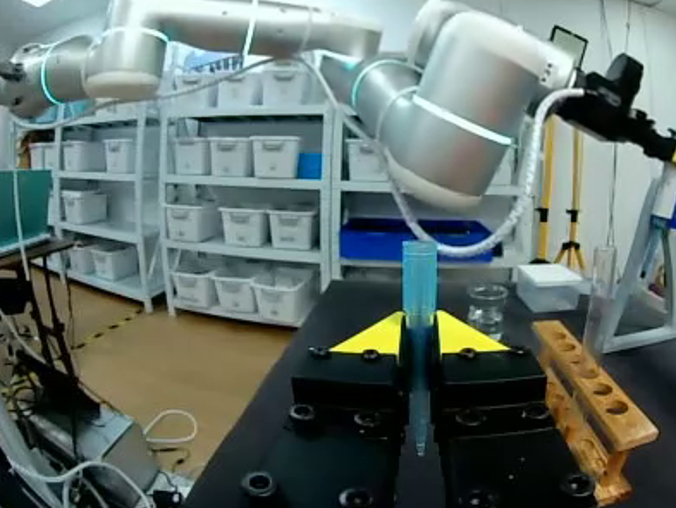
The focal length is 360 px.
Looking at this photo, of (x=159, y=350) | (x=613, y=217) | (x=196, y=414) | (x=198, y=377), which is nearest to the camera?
(x=196, y=414)

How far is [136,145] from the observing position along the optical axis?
219.1 cm

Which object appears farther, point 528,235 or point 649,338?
point 528,235

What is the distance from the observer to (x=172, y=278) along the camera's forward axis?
2.372 metres

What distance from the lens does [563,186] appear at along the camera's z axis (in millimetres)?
2174

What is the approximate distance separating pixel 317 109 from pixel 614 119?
181.4cm

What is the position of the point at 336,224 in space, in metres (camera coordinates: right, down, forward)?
(-0.010, -0.163, 2.045)

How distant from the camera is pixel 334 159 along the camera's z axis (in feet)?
6.457

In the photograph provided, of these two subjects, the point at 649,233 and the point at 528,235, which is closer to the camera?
the point at 649,233

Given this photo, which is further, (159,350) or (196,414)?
(159,350)

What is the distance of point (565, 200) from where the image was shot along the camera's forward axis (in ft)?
7.192

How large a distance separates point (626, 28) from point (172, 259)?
3.998m

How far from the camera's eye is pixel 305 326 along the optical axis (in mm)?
633

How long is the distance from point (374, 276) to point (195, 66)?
2.158 meters

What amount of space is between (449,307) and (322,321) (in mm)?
253

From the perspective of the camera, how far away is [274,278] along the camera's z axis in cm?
241.0

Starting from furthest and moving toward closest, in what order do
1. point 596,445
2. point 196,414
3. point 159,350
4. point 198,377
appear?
point 159,350 → point 198,377 → point 196,414 → point 596,445

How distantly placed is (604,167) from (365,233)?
6.100 ft

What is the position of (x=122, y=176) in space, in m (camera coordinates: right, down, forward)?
(-1.564, -0.447, 2.228)

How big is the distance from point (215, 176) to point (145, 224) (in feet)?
3.355

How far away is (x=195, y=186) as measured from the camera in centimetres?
271.7

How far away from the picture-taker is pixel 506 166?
1814 millimetres

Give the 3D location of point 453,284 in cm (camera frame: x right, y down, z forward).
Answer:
(27.1, 7.9, 84.0)
